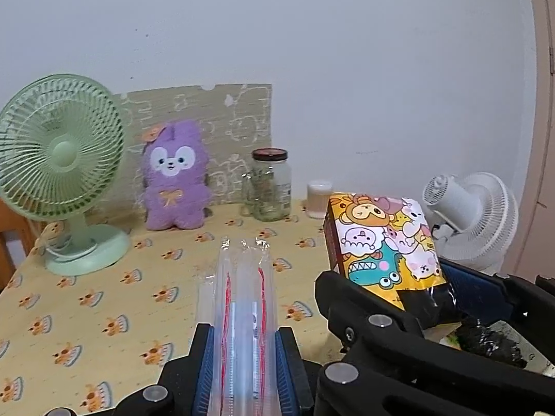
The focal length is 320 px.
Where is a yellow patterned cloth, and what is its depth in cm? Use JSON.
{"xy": [78, 343], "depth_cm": 34.7}
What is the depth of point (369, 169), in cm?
76.2
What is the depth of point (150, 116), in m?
0.615
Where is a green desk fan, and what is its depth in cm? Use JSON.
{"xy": [55, 145], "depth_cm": 35.3}
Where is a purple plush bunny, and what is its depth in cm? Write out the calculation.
Position in the image: (178, 194)
Endpoints: (144, 176), (205, 173)
Apparent size = √((205 - 144)² + (176 - 173)²) = 61 px
Real size ≈ 12.1 cm
Distance from the camera = focal length × real size / apparent size = 320 × 12.1 / 61 = 63.5 cm
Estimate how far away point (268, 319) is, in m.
0.117
